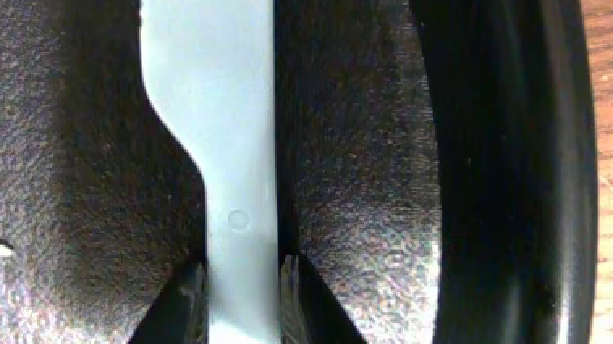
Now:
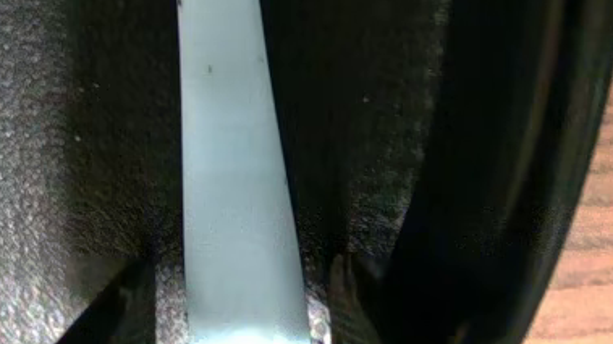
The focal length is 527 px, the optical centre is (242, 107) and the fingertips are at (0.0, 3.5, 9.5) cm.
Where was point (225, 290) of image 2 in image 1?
out of view
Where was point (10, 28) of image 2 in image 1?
[51, 284]
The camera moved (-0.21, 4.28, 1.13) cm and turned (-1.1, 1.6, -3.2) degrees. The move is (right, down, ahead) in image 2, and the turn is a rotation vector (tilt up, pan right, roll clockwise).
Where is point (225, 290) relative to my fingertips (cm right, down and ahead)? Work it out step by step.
In image 1: out of view, so can't triangulate
Estimated depth ≈ 9.6 cm
Right of the camera = (x - centre x) × depth / focal length = (225 - 242) × 9.6 / 527 = -0.3 cm
Down from the camera = (y - centre y) × depth / focal length = (290 - 107) × 9.6 / 527 = 3.3 cm
Offset = (right, down, depth) - fingertips = (-0.3, 3.3, 9.6) - (0.0, 3.5, 9.5) = (-0.3, -0.2, 0.1) cm
Between the fingers? yes
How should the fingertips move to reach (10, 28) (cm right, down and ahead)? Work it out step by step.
In image 1: (51, 284)
Lens distortion: small
With the camera's turn undone = (51, 284) rotated by (1.1, -1.6, 3.2) degrees = (26, 263)
Parallax in y = 263 - 28 = 235 px
Pixels from centre = 263 - 107 = 156 px
Depth = (focal length × move down - pixels from centre × move ahead) / parallax = (527 × 4.28 - 156 × 1.13) / 235 = (2255.56 - 176.28) / 235 = 2079.28 / 235 = 8.8 cm
Right of the camera = (x - centre x) × depth / focal length = (10 - 242) × 8.8 / 527 = -3.9 cm
Down from the camera = (y - centre y) × depth / focal length = (28 - 107) × 8.8 / 527 = -1.3 cm
Offset = (right, down, depth) - fingertips = (-3.9, -1.3, 8.8) - (0.0, 3.5, 9.5) = (-3.9, -4.8, -0.7) cm
Between the fingers? no
